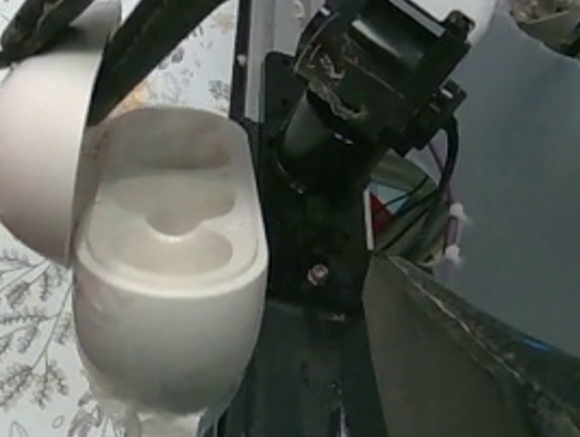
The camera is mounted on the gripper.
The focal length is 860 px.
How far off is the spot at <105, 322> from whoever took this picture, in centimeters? 9.7cm.
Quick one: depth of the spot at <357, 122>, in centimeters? 46.2cm.
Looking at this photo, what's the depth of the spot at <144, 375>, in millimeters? 99mm.
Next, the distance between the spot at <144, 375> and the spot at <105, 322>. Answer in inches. 0.3in.
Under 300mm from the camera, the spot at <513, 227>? No.
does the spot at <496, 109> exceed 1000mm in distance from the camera No.
